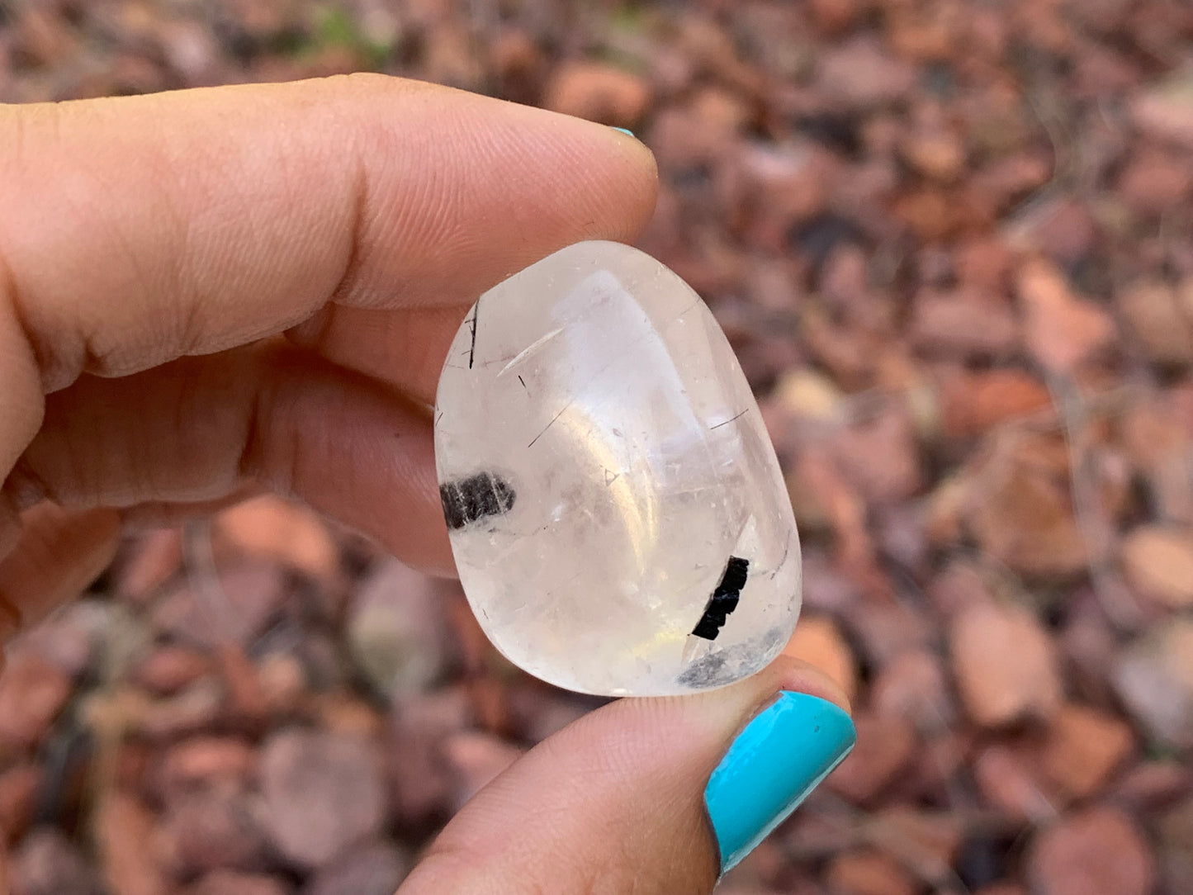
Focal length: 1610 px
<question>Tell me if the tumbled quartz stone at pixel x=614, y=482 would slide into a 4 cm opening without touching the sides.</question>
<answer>yes</answer>
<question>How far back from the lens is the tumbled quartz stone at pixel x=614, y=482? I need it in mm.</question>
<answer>approx. 109 mm</answer>
